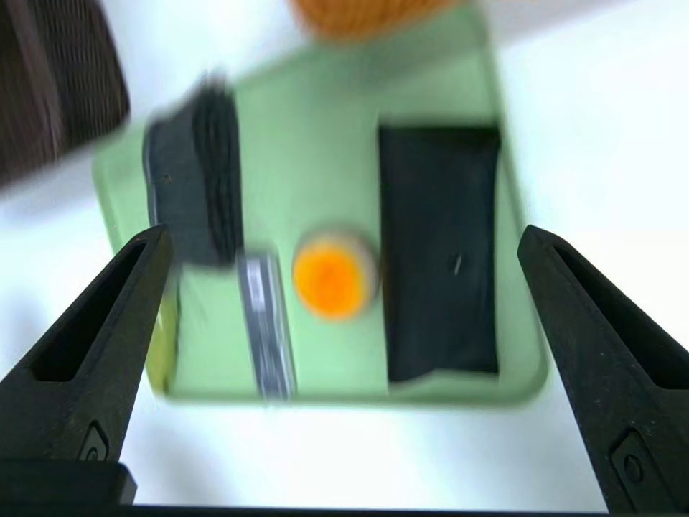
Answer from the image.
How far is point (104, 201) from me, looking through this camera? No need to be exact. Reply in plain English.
Looks like 46 cm.
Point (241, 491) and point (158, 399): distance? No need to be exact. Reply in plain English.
It comes to 13 cm.
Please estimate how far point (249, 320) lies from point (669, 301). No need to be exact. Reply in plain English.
Approximately 29 cm.
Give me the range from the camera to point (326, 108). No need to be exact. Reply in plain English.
Somewhere near 34 cm.
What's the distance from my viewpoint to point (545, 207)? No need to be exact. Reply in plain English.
The camera is 29 cm from point (545, 207).
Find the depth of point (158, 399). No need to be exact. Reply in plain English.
About 49 cm.
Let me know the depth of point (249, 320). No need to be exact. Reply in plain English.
It's about 39 cm away.
